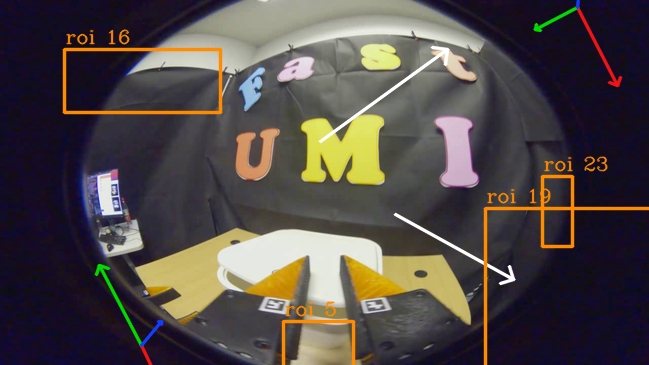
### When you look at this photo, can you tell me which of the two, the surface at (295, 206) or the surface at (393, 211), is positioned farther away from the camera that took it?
The surface at (295, 206)

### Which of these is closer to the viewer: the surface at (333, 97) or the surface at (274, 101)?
The surface at (333, 97)

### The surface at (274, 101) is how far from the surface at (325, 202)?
0.673 metres

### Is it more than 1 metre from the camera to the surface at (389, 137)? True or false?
False

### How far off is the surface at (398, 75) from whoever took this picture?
0.493 metres

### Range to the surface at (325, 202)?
0.678 metres

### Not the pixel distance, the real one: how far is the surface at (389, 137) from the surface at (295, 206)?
0.525 metres

